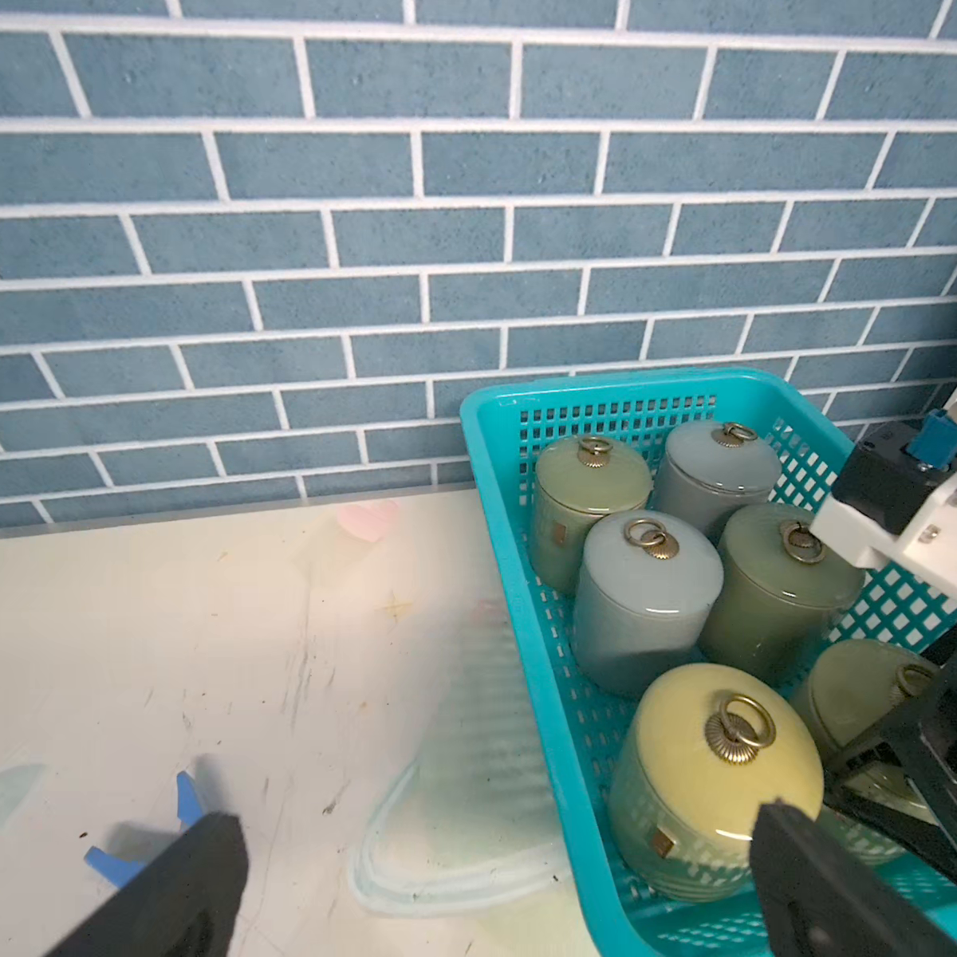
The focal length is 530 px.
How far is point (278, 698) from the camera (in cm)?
35.1
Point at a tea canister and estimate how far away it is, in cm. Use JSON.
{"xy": [718, 752], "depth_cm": 22.6}
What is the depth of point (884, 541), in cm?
20.7
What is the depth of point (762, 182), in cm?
39.5
